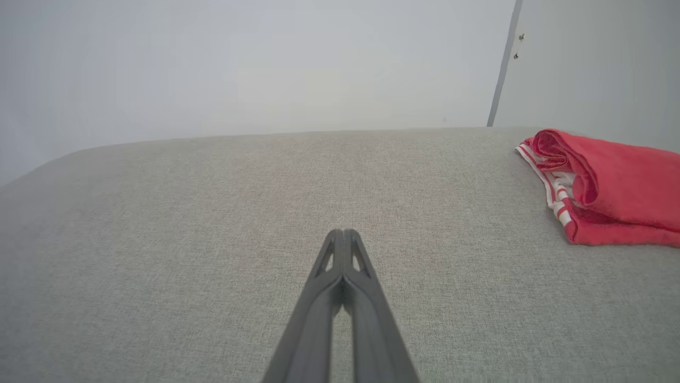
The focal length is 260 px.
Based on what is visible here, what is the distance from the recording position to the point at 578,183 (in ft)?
0.748

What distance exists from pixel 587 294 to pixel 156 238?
35.8 cm

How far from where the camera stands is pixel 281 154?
36.9cm

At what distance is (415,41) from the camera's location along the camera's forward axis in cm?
54.9

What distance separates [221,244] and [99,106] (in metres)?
0.748

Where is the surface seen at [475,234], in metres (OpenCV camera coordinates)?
(0.117, 0.037, 0.224)

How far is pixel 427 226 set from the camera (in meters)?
0.234

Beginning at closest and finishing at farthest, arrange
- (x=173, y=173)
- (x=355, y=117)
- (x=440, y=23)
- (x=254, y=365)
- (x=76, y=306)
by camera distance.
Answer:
(x=254, y=365) < (x=76, y=306) < (x=173, y=173) < (x=440, y=23) < (x=355, y=117)

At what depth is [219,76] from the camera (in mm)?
621

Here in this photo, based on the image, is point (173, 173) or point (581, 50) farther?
point (581, 50)

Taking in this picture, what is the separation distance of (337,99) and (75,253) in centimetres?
53.7

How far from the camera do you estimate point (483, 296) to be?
7.15 inches

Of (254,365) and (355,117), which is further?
(355,117)

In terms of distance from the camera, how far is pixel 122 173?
37.0 centimetres

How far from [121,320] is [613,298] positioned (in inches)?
13.87

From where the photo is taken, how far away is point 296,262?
0.216 m

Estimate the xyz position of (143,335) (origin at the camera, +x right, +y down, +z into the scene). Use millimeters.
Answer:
(-139, 103, 182)
